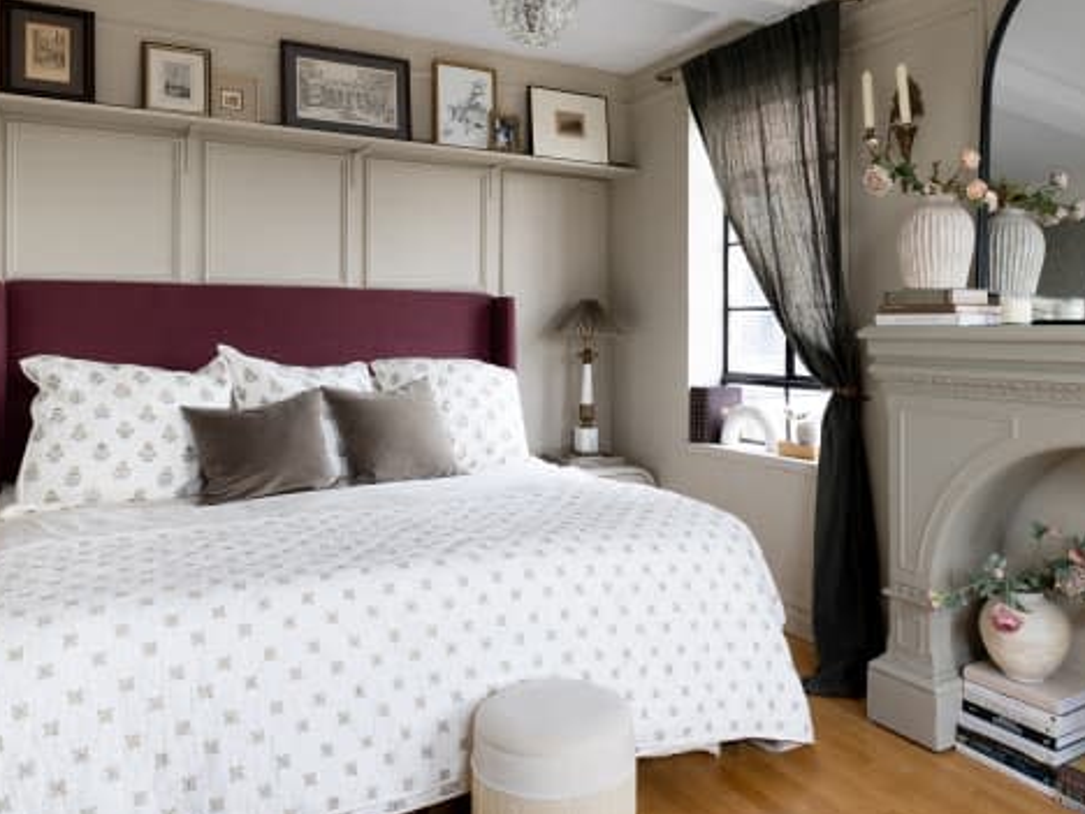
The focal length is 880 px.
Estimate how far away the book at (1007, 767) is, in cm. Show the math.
Opposite edges: (955, 738), (1056, 787)
True size ≈ 31.7 cm
Apparent size = √((1056 - 955)² + (787 - 738)²) = 112 px
Distance from the camera = focal length · true size / apparent size = 880 · 31.7 / 112 = 249.1 cm
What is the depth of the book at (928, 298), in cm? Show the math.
Opposite edges: (882, 299), (991, 299)
True size ≈ 33.6 cm
Apparent size = 991 - 882 = 109 px
Distance from the camera = focal length · true size / apparent size = 880 · 33.6 / 109 = 271.3 cm
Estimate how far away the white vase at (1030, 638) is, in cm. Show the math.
Opposite edges: (976, 629), (1072, 629)
True size ≈ 27.5 cm
Apparent size = 1072 - 976 = 96 px
Distance from the camera = focal length · true size / apparent size = 880 · 27.5 / 96 = 252.1 cm
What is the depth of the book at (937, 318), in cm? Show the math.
Opposite edges: (874, 321), (1001, 317)
True size ≈ 38.6 cm
Apparent size = √((1001 - 874)² + (321 - 317)²) = 127 px
Distance from the camera = focal length · true size / apparent size = 880 · 38.6 / 127 = 267.5 cm
